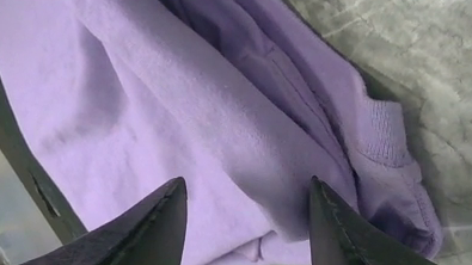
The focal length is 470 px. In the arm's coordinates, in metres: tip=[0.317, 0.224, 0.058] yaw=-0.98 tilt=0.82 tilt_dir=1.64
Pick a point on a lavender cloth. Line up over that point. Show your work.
Lavender cloth: pixel (153, 63)
Where the gripper would land: (248, 188)
Offset right in the picture: about -0.030 m
Offset up in the picture: about 0.038 m
Picture right, in the arm's axes = (cos(yaw), sin(yaw)) = (cos(-0.98), sin(-0.98)) = (0.557, -0.830)
Picture up, in the arm's axes = (-sin(yaw), cos(yaw)) = (0.830, 0.557)
Move = offset right * picture right + offset up * picture up = -0.030 * (0.557, -0.830) + 0.038 * (0.830, 0.557) = (0.015, 0.046) m
Target = tip + move = (0.317, 0.224) + (0.015, 0.046) = (0.332, 0.270) m
Distance to move = sqrt(0.015^2 + 0.046^2) = 0.048 m
Lined up already (within 0.02 m)? 0.048 >= 0.02, so no
